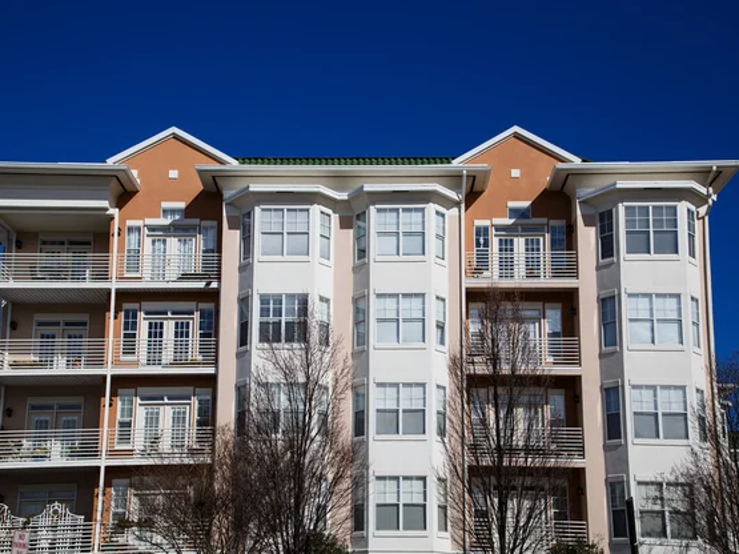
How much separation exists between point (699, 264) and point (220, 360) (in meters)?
17.4

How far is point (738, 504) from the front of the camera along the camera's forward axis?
3481cm

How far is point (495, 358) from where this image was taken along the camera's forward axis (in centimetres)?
3728

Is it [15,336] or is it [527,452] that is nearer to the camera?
[527,452]

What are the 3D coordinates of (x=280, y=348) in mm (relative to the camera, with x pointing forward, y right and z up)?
(39695, -2982, -2381)

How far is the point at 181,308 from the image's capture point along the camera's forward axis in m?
43.3

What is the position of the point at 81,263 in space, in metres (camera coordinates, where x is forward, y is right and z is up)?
(44.47, -10.78, 0.52)

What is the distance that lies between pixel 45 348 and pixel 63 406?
2.29m

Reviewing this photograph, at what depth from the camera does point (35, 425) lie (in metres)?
43.4

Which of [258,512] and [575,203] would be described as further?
[575,203]

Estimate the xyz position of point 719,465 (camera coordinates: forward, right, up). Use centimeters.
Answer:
(3543, 1041, -560)

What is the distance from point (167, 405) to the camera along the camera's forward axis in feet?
139

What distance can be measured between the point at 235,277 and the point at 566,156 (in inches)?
519

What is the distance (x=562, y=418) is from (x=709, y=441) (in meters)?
5.53

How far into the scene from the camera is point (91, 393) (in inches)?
1722

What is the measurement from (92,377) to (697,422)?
21009mm

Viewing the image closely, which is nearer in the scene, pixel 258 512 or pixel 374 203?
pixel 258 512

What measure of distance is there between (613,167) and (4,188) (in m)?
21.8

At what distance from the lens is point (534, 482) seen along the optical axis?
36638mm

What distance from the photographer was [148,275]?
142 feet

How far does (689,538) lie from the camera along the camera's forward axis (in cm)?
3781
